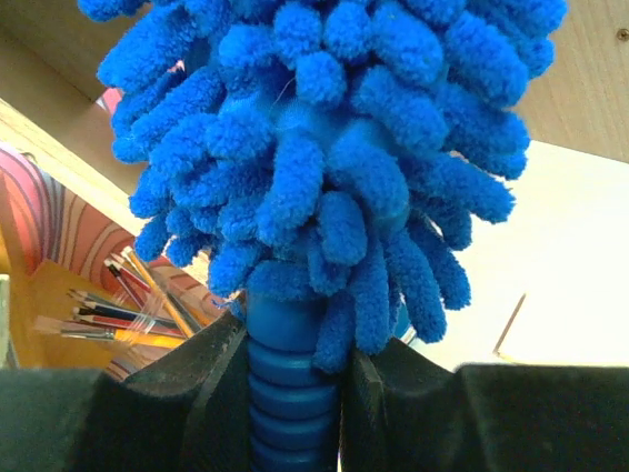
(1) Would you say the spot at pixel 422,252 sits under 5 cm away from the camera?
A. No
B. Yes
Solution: A
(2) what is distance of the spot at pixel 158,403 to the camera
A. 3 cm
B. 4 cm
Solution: B
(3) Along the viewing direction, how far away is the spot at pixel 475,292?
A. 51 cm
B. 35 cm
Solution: B
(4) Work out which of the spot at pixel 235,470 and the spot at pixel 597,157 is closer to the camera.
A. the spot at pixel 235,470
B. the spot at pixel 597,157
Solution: A
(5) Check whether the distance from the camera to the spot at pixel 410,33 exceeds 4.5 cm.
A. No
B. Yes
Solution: B
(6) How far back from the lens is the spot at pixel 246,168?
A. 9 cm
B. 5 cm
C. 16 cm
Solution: A
